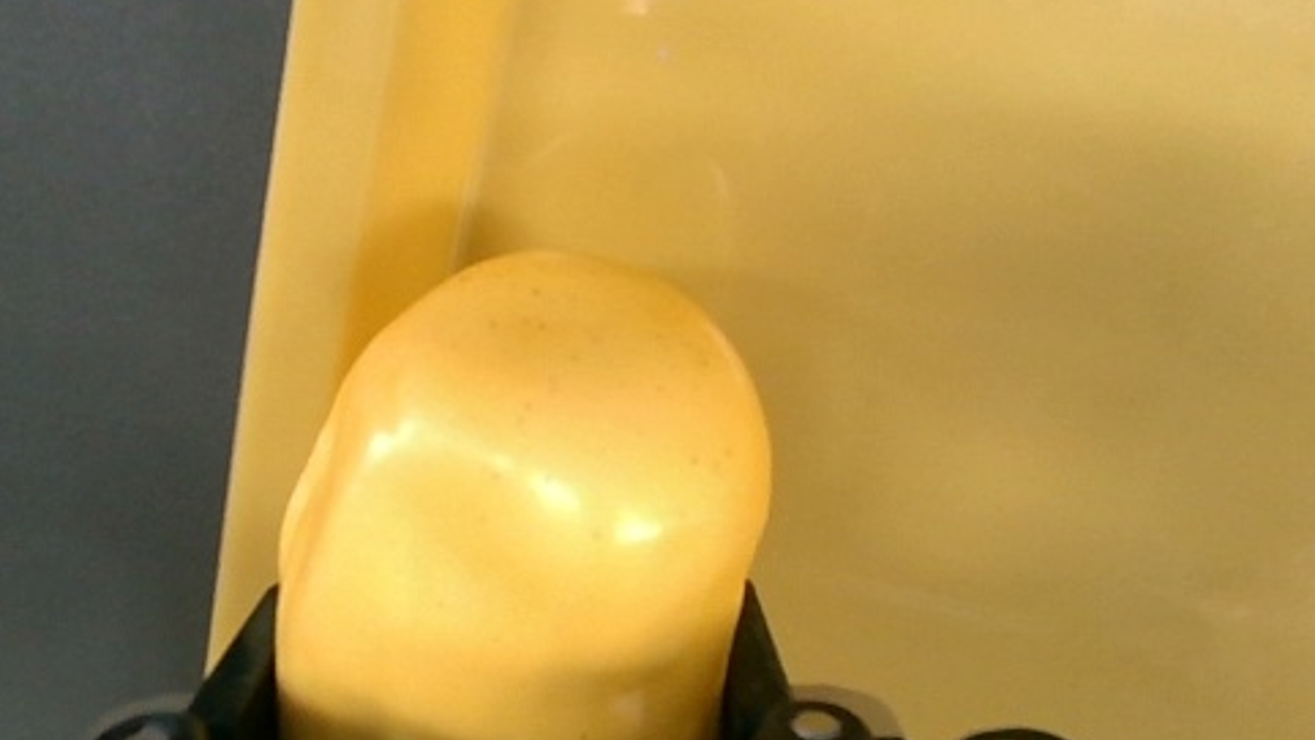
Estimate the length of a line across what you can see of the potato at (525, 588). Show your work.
Real span ≈ 5.7 cm
Endpoints: (280, 578), (744, 597)
Span in the image = √((744 − 280)² + (597 − 578)²) = 464 px
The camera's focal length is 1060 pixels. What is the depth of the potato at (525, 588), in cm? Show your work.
Depth = focal length × real span / span in the image = 1060 × 5.7 / 464 = 13.0 cm
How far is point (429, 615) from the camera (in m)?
0.121
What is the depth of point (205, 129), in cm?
17.8
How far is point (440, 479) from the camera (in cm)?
12.2
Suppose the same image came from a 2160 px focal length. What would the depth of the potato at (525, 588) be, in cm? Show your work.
Depth = focal length × real span / span in the image = 2160 × 5.7 / 464 = 26.5 cm
